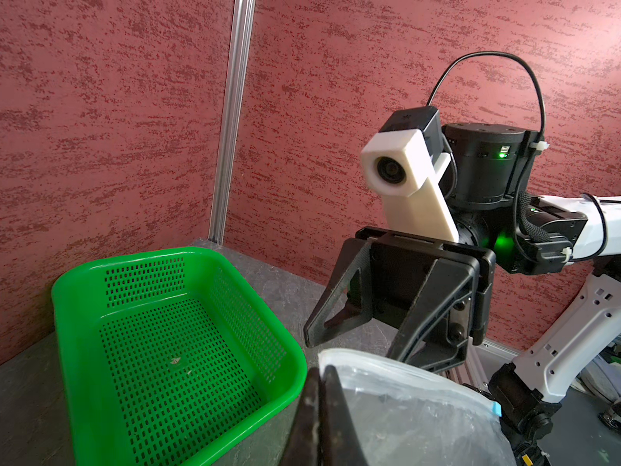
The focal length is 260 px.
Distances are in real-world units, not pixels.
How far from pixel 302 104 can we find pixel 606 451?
3.211 ft

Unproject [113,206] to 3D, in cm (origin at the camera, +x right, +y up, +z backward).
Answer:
(-34.7, 4.5, -47.9)

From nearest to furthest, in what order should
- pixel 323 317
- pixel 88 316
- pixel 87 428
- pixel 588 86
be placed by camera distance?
pixel 323 317 < pixel 87 428 < pixel 88 316 < pixel 588 86

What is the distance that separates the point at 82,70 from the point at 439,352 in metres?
0.518

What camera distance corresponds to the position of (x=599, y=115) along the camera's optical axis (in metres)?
0.526

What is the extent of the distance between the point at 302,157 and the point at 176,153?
306 millimetres

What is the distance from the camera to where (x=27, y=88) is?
32.0 centimetres

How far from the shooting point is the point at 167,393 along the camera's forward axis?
0.410 m

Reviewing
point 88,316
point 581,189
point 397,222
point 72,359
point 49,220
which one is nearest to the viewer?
point 397,222

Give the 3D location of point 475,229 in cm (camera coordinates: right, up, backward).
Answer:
(14.9, 0.3, -22.8)

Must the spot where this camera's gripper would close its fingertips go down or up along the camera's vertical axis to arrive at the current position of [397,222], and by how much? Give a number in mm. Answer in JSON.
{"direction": "up", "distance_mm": 58}

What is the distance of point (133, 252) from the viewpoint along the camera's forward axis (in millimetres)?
559

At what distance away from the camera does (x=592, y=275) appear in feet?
1.217

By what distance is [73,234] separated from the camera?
429mm

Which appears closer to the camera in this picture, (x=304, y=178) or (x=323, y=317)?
(x=323, y=317)

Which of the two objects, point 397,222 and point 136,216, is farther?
point 136,216

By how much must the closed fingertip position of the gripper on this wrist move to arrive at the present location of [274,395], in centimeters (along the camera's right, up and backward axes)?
(-6.1, -19.6, -33.2)

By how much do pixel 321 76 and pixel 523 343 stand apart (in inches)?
34.82

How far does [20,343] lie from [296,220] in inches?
22.62

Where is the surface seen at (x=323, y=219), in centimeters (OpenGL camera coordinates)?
(4.0, 3.7, -76.4)

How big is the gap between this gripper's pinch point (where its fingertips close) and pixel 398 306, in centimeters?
12.0

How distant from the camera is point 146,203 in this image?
1.817 ft

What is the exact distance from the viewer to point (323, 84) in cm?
65.0

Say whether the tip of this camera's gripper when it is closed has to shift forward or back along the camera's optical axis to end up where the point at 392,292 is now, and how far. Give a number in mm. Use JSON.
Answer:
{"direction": "forward", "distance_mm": 106}

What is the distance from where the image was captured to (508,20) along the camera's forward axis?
0.519 m

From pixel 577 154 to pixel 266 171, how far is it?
2.481 ft

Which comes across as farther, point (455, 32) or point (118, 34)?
point (455, 32)
